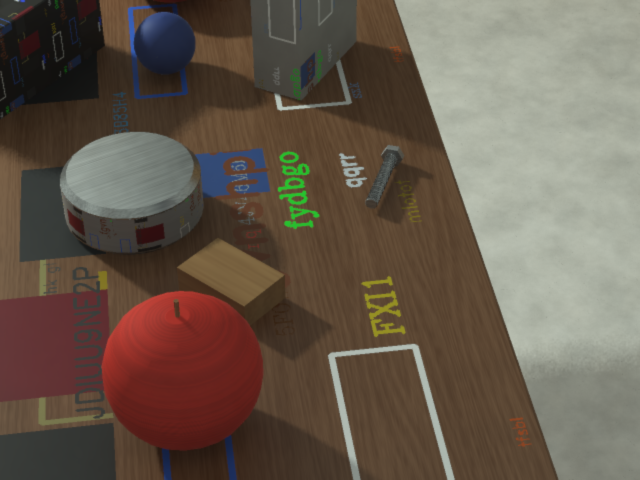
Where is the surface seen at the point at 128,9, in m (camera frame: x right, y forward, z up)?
(-0.142, 1.113, 0.171)

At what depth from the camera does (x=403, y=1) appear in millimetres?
2499

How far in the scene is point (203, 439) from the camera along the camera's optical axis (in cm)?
74.6

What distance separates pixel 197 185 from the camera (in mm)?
900

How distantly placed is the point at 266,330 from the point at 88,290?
0.111m

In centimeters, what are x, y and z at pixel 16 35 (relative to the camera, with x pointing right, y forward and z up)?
(-20.0, 98.9, 13.5)

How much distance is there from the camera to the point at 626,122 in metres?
2.226

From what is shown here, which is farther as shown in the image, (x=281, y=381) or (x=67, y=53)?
(x=67, y=53)

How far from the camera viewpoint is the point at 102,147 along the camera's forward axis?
922mm

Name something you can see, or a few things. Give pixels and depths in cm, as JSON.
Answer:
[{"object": "block", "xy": [233, 279], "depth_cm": 85.2}, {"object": "ball", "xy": [164, 43], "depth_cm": 101.6}]

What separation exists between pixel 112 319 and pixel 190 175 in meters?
0.104

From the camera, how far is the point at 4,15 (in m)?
0.986

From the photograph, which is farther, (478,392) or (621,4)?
(621,4)

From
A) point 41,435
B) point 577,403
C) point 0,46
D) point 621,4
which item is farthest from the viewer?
point 621,4

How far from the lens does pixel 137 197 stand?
88.3cm

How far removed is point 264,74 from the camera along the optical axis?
40.16 inches

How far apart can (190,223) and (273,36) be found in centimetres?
16.3
